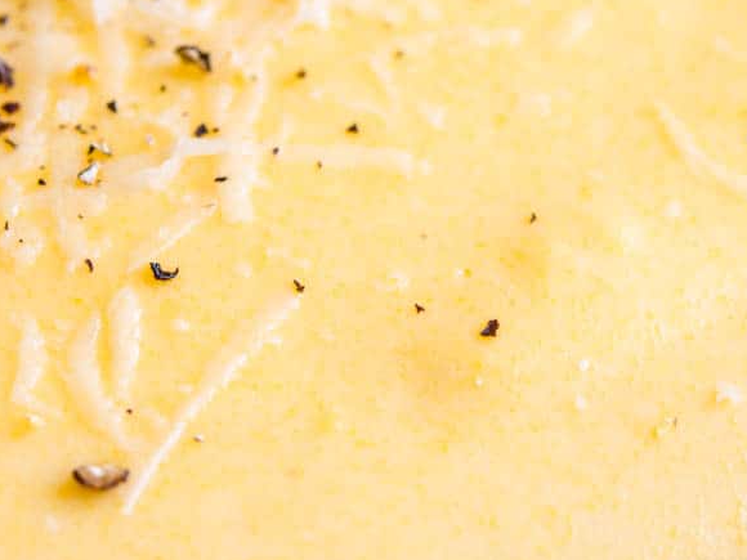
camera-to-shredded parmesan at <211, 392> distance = 0.26 m
